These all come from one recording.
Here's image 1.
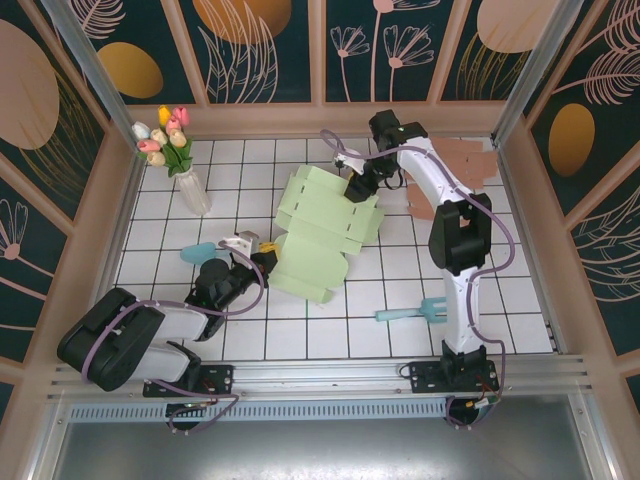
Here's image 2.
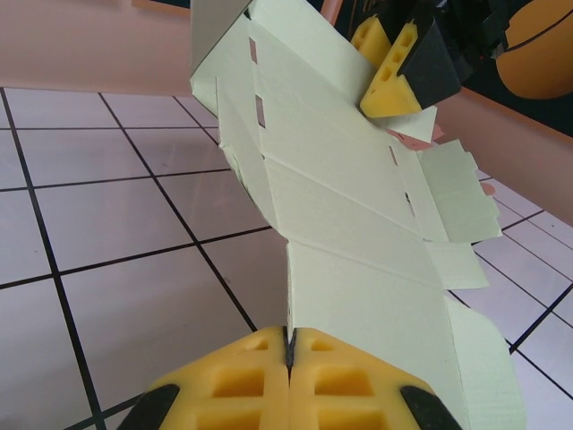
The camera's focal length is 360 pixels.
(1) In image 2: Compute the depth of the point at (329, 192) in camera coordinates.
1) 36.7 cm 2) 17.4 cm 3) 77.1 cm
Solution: 2)
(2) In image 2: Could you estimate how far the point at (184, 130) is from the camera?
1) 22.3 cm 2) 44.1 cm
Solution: 2)
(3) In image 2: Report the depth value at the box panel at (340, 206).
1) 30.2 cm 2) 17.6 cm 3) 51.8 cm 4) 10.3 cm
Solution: 2)
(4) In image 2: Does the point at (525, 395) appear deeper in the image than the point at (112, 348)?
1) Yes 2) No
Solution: 1)
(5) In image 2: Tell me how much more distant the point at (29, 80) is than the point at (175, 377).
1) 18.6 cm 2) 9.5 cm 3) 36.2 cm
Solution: 3)
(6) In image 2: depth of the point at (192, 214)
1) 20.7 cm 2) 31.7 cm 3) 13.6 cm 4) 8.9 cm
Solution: 2)
